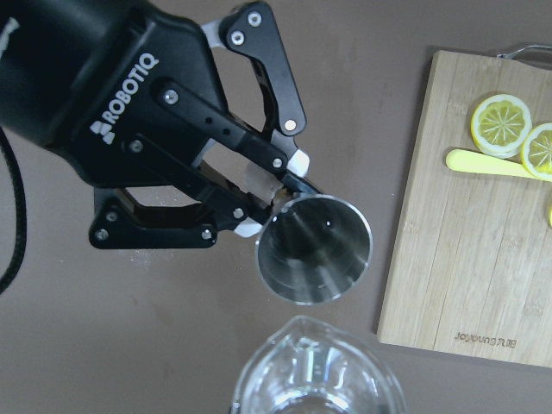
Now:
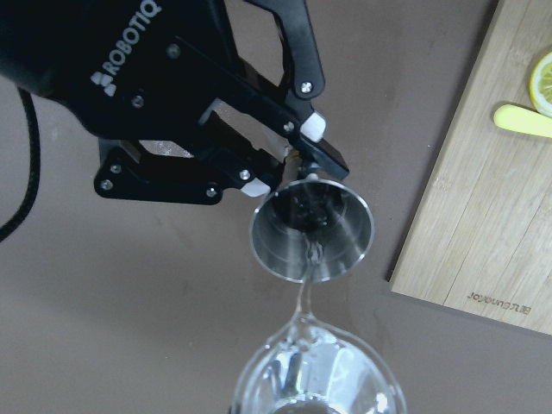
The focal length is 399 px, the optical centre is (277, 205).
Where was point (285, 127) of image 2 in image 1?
[274, 163]
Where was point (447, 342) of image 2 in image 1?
[443, 391]
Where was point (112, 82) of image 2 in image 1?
[111, 130]
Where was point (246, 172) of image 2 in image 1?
[239, 210]
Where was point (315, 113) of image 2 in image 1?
[299, 150]
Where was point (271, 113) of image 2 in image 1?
[260, 150]
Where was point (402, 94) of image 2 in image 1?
[361, 150]
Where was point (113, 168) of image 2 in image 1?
[109, 216]
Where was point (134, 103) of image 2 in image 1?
[134, 147]
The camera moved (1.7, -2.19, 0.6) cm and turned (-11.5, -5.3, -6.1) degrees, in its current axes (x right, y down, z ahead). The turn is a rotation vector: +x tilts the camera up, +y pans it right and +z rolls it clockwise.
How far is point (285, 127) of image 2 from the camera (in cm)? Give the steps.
Same point in image 1: (274, 163)
Lens distortion: small
Without the rotation = (274, 163) rotated by (11.5, 5.3, 6.1) degrees = (321, 81)
Parallax in y = 81 − 127 = -46 px
Pixels from centre = 81 − 205 = -124 px
Depth = (focal length × move down − pixels from centre × move ahead) / parallax = (399 × (-2.19) − (-124) × 0.6) / (-46) = (-873.81 − (-74.4)) / (-46) = -799.41 / (-46) = 17.4 cm
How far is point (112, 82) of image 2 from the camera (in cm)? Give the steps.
Same point in image 1: (111, 130)
Lens distortion: small
Without the rotation = (111, 130) rotated by (11.5, 5.3, 6.1) degrees = (157, 31)
Parallax in y = 31 − 82 = -51 px
Pixels from centre = 31 − 205 = -174 px
Depth = (focal length × move down − pixels from centre × move ahead) / parallax = (399 × (-2.19) − (-174) × 0.6) / (-51) = (-873.81 − (-104.4)) / (-51) = -769.41 / (-51) = 15.1 cm
